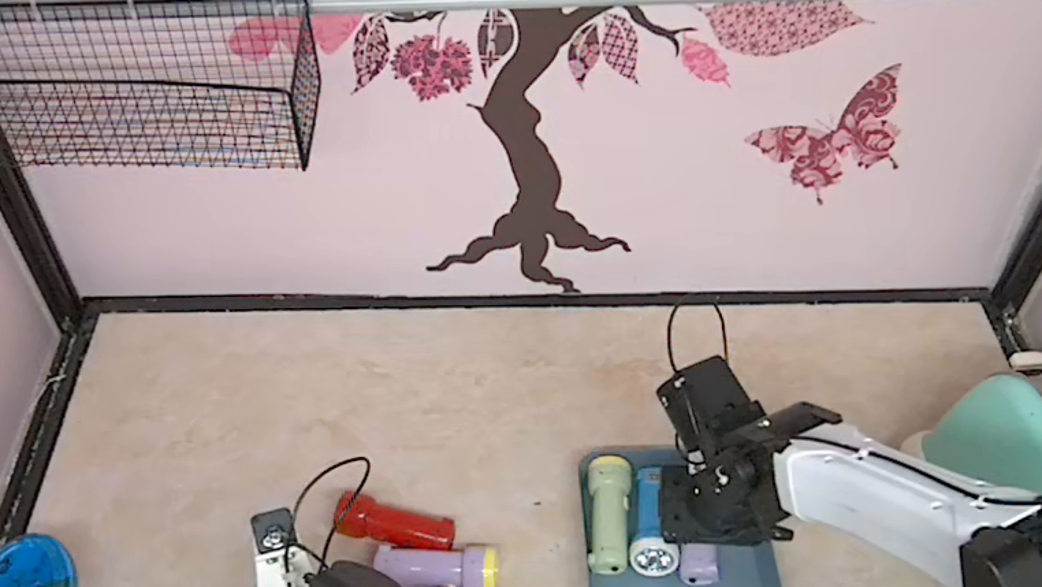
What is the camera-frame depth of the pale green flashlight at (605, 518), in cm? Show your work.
Real span ≈ 12.4 cm
Opposite edges: (605, 457), (605, 578)
Span in pixels = 578 - 457 = 121 px
Focal length ≈ 990 px
Distance = focal length × real span / span in pixels = 990 × 12.4 / 121 = 101.5 cm
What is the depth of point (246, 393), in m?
1.15
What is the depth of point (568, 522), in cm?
103.0
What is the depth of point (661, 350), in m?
1.19
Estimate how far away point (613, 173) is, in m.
1.17
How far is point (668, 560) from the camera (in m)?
0.97
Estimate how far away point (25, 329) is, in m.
1.18
